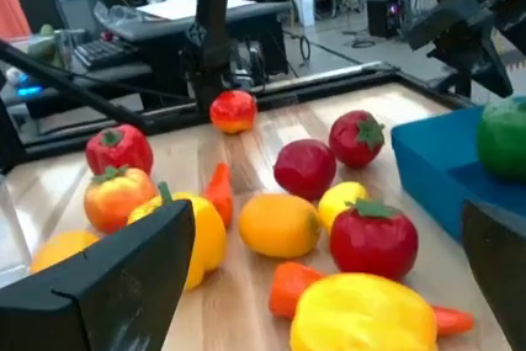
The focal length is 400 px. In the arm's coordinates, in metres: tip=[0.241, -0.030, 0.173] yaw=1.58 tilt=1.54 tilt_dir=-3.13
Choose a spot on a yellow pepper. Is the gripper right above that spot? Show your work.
Yellow pepper: at (364, 326)
Going straight down, the gripper lands: below the image
Gap right in the image ≈ 0.012 m
Gap up in the image ≈ 0.065 m
Image right, in the arm's axes = (cos(yaw), sin(yaw)) = (cos(1.58), sin(1.58)) = (-0.009, 1.000)
Image up, in the arm's axes = (-sin(yaw), cos(yaw)) = (-1.000, -0.009)
Move = gap right × image right + gap up × image up = 0.012 × (-0.009, 1.000) + 0.065 × (-1.000, -0.009) = (-0.065, 0.011) m
Target = tip + move = (0.241, -0.030) + (-0.065, 0.011) = (0.176, -0.019) m
Length of the move = √((-0.065)² + 0.011²) = 0.066 m
Lined up (within 0.02 m)? 0.066 ≥ 0.02, so no
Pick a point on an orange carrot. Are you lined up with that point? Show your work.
Orange carrot: at (453, 320)
Going straight down, the gripper lands: below the image
Gap right in the image ≈ 0.075 m
Gap up in the image ≈ 0.106 m
Image right, in the arm's axes = (cos(yaw), sin(yaw)) = (cos(1.58), sin(1.58)) = (-0.009, 1.000)
Image up, in the arm's axes = (-sin(yaw), cos(yaw)) = (-1.000, -0.009)
Move = gap right × image right + gap up × image up = 0.075 × (-0.009, 1.000) + 0.106 × (-1.000, -0.009) = (-0.107, 0.074) m
Target = tip + move = (0.241, -0.030) + (-0.107, 0.074) = (0.134, 0.044) m
Length of the move = √((-0.107)² + 0.074²) = 0.130 m
Lined up (within 0.02 m)? 0.130 ≥ 0.02, so no
